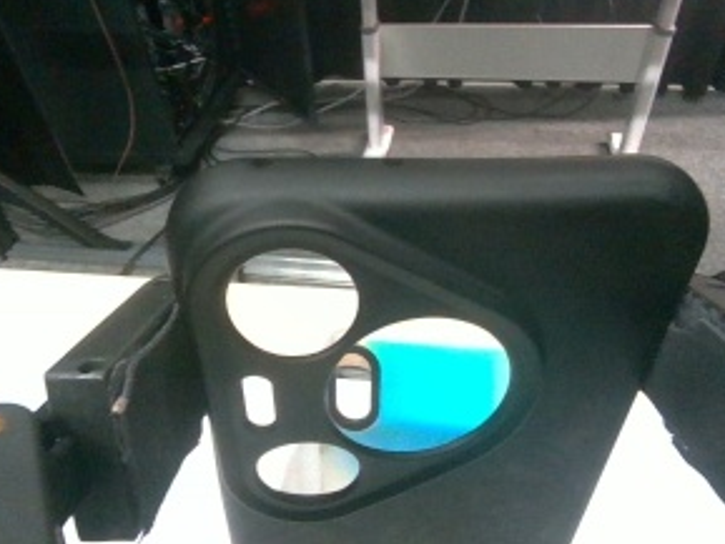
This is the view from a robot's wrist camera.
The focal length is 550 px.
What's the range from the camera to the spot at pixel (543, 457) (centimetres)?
Depth: 9.1 cm.

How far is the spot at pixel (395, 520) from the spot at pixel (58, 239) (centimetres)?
I'd say 165.8 cm.

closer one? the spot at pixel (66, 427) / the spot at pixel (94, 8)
I'd say the spot at pixel (66, 427).

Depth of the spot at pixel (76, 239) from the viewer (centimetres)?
Roughly 143.3 cm.

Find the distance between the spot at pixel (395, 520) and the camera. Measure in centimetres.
Its depth is about 9.5 cm.

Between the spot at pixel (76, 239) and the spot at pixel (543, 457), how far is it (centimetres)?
Somewhere around 155.6 cm.

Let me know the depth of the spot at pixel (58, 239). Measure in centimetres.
About 151.4 cm.

